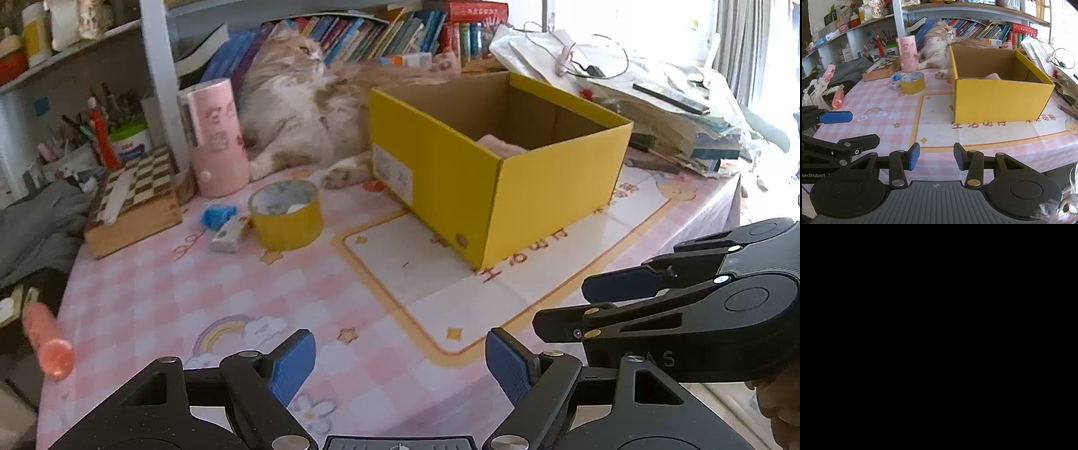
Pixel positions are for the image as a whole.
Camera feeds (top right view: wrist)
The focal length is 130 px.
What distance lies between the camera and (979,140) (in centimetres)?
25.2

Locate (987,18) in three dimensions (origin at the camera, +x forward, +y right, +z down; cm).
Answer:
(64.9, 35.7, -66.5)

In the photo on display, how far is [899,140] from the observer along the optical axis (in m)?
0.269

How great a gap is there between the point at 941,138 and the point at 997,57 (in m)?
0.322

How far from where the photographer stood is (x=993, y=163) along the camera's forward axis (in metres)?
0.083

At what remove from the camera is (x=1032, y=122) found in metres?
0.270

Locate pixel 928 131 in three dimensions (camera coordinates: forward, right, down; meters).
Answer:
(0.282, -0.016, 0.036)

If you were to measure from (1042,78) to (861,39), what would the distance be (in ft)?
3.666

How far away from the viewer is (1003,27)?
1.895ft

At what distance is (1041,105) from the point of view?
0.235 m

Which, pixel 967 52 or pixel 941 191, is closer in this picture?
pixel 941 191

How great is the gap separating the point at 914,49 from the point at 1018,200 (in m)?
0.581

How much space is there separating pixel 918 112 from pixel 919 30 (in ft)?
1.894

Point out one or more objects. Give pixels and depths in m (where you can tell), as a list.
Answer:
- pink cylinder (907, 53): 0.494 m
- small white box (894, 86): 0.430 m
- open yellow box (1000, 101): 0.236 m
- blue clip (897, 77)
- yellow tape roll (912, 83): 0.384 m
- orange tube (838, 99): 0.372 m

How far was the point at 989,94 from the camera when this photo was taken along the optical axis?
22.5 centimetres

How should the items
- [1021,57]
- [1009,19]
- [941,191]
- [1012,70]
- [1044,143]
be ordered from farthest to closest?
[1009,19] → [1012,70] → [1021,57] → [1044,143] → [941,191]

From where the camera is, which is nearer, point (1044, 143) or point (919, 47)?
point (1044, 143)

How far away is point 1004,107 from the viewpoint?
24.7cm
